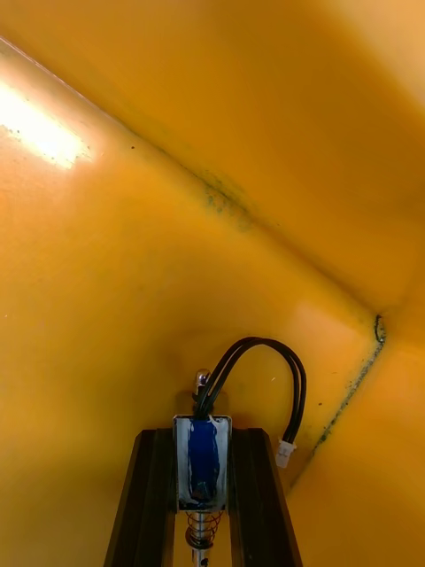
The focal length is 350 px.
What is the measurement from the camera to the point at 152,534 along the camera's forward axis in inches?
2.67

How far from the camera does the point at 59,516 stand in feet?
0.331

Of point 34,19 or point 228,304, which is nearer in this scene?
point 34,19

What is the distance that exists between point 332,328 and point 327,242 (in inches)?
1.31

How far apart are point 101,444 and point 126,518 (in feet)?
0.109

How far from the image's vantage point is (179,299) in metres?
0.102

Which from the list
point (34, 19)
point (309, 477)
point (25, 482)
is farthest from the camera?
point (309, 477)

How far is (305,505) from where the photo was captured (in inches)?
4.57

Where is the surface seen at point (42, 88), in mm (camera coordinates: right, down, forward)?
(-39, -46, 84)

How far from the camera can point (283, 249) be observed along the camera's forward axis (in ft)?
0.355

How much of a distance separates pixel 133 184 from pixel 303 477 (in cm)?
11.4

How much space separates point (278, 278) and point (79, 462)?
81mm

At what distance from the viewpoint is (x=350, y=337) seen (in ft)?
0.396

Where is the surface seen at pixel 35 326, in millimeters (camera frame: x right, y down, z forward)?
(-45, 14, 92)

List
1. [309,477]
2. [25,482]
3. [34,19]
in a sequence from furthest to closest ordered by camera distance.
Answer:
1. [309,477]
2. [25,482]
3. [34,19]

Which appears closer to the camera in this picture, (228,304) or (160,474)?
(160,474)

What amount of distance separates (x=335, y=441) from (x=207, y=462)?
0.054 metres

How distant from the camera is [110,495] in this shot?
0.343ft

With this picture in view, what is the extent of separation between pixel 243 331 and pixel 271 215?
0.120 ft

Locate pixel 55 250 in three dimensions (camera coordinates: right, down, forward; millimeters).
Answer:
(-39, -6, 90)

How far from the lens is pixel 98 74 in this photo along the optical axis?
0.269 feet

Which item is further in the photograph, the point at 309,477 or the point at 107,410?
the point at 309,477

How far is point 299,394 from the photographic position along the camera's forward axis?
11.8 centimetres
